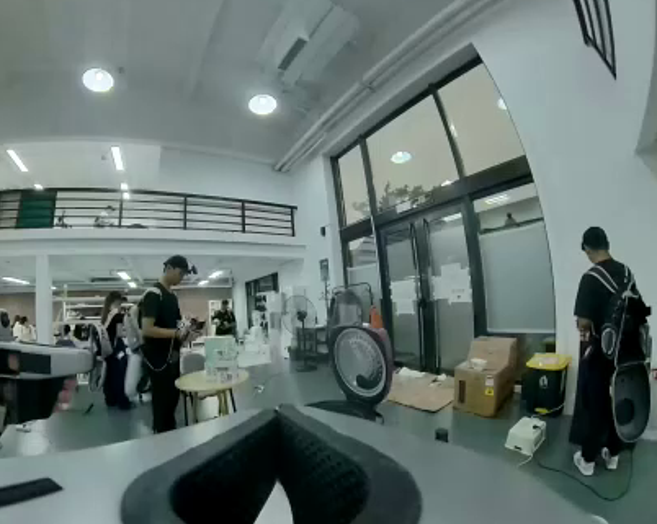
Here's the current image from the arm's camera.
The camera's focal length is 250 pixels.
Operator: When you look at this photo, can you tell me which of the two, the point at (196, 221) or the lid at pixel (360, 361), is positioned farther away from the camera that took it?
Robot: the point at (196, 221)
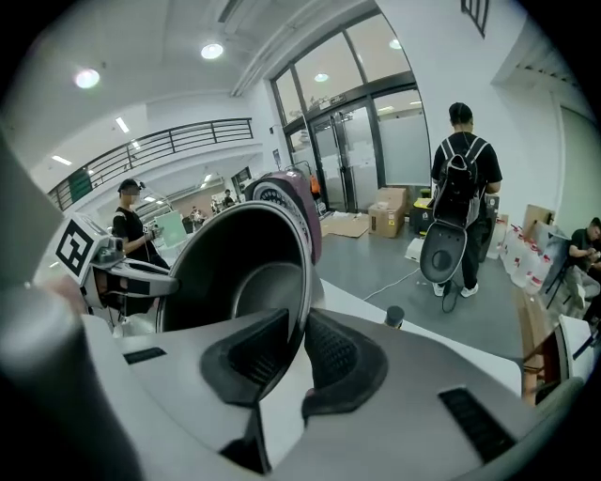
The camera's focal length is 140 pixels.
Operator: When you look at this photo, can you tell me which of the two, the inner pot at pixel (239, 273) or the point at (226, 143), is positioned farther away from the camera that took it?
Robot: the point at (226, 143)
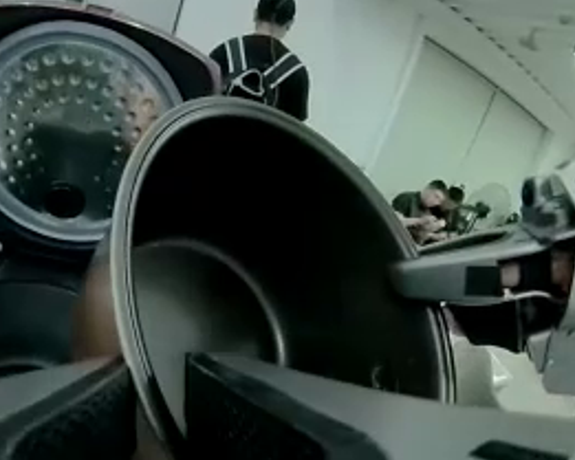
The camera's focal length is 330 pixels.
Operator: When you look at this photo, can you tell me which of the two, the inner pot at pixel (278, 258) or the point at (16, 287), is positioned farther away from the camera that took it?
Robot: the point at (16, 287)
